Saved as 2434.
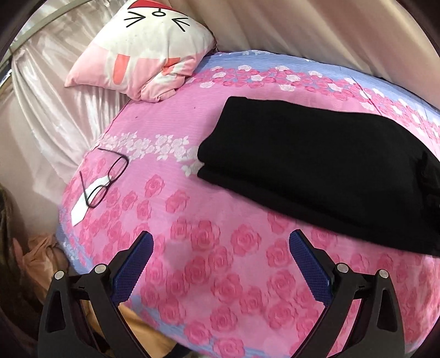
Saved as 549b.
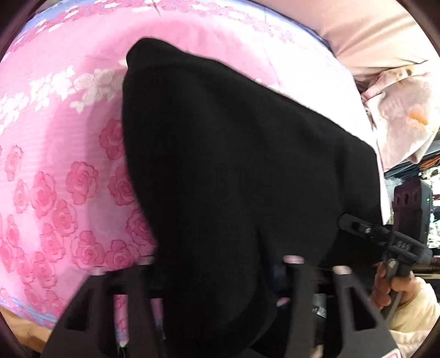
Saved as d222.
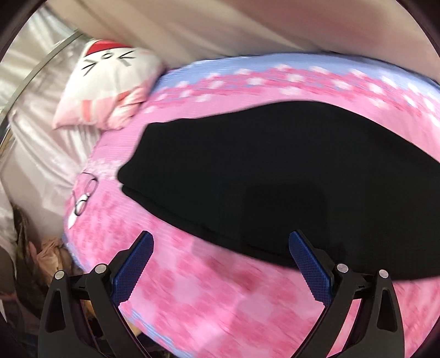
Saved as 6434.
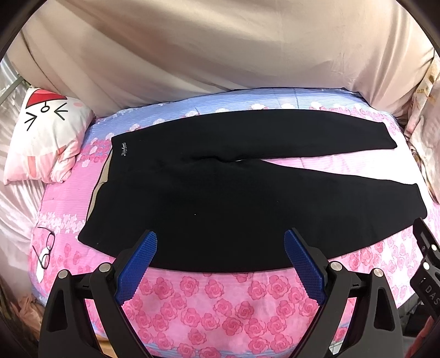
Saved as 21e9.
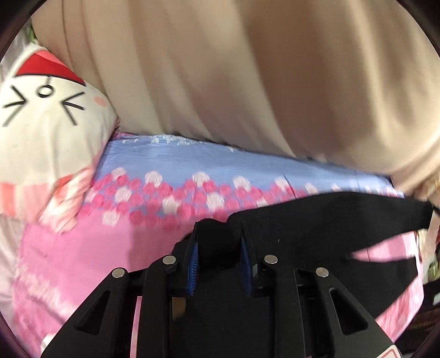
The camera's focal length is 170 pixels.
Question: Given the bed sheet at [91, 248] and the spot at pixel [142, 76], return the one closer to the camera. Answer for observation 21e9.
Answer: The bed sheet at [91, 248], it seems.

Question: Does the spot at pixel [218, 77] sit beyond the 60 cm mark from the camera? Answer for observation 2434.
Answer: no

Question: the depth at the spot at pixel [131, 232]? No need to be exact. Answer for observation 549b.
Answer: I'd say 11 cm.

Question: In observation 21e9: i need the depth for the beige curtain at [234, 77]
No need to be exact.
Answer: 27 cm, roughly.

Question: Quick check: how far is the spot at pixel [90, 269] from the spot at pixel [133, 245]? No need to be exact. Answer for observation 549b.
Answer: Close to 5 cm.

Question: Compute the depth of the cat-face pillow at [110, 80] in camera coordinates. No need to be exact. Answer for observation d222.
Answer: Approximately 39 cm.

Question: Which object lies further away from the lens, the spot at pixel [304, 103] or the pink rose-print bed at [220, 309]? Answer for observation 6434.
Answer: The spot at pixel [304, 103], it's more distant.

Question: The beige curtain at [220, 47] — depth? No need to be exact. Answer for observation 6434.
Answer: Estimated at 33 cm.

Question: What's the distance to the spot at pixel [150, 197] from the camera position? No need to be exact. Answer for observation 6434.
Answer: Approximately 32 cm.

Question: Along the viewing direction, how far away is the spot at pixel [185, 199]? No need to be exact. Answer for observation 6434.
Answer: Estimated at 31 cm.

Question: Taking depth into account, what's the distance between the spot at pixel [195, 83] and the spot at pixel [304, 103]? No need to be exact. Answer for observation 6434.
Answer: About 36 cm, straight-line.

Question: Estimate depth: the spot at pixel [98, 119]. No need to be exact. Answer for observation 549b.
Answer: That's 11 cm.

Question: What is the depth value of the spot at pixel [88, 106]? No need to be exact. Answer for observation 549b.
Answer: The depth is 11 cm.

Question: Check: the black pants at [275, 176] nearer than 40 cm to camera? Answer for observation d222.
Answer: yes

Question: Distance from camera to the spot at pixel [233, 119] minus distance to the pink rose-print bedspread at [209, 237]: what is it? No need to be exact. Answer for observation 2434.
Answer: It's 5 cm deeper.

